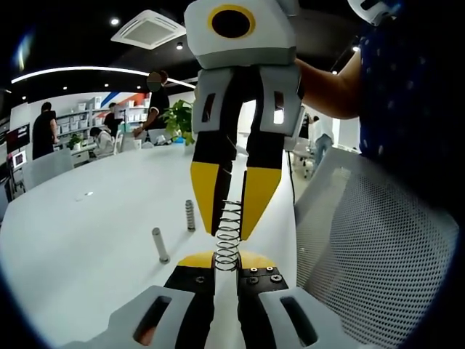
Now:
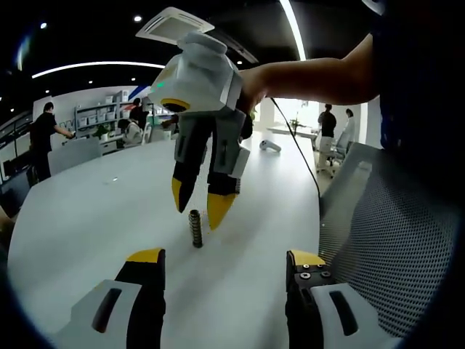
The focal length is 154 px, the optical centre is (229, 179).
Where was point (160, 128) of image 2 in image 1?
[132, 136]
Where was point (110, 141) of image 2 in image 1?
[82, 151]
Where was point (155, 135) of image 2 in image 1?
[126, 144]
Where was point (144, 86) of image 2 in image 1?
[116, 92]
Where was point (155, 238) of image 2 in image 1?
[128, 262]
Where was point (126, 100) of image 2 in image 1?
[99, 107]
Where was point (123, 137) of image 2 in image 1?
[96, 146]
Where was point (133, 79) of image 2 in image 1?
[106, 85]
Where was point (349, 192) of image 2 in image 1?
[325, 199]
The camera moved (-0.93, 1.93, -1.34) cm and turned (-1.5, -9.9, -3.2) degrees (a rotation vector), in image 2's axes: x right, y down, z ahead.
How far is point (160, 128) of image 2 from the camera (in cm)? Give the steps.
In image 1: (132, 136)
Lens distortion: too large to triangulate
Estimated depth ~ 156.4 cm
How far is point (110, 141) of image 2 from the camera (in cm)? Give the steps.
In image 1: (82, 151)
Lens distortion: too large to triangulate
Estimated depth ~ 201.3 cm
